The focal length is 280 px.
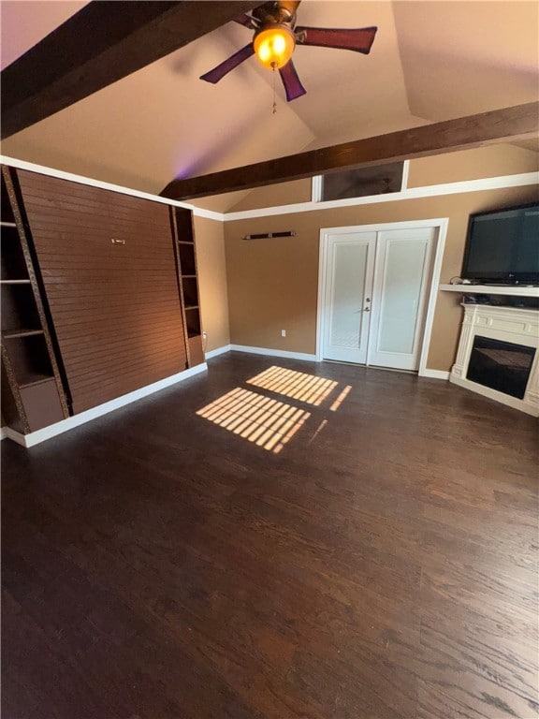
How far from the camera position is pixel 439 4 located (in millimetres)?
1623

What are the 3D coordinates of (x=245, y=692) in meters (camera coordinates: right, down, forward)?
(-0.09, 1.27, 1.07)

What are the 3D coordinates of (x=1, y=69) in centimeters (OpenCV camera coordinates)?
(-170, -183, 177)

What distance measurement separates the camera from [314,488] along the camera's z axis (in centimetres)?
207

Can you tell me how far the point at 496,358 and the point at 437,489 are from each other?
7.19ft

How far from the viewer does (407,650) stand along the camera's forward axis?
118 cm

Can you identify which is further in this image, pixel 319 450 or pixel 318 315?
pixel 318 315

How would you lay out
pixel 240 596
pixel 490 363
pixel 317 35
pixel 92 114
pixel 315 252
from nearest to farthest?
pixel 240 596
pixel 317 35
pixel 92 114
pixel 490 363
pixel 315 252

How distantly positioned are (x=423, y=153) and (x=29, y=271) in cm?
353

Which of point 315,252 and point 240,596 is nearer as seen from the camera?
point 240,596

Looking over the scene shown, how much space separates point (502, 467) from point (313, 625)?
197 centimetres

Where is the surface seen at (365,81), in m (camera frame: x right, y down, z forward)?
(0.94, -2.72, 2.74)

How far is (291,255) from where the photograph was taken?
185 inches

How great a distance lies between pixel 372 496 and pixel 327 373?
2516 millimetres

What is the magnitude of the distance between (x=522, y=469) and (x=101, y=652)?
9.67 ft

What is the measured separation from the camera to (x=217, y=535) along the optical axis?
1715 millimetres

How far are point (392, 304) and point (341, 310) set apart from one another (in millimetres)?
779

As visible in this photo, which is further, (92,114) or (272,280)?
(272,280)

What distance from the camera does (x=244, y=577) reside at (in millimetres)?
1476

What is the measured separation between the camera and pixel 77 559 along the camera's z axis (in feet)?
5.23

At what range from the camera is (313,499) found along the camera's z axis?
6.48 feet

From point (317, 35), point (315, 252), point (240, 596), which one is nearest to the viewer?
point (240, 596)

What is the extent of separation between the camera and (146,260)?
11.3 feet
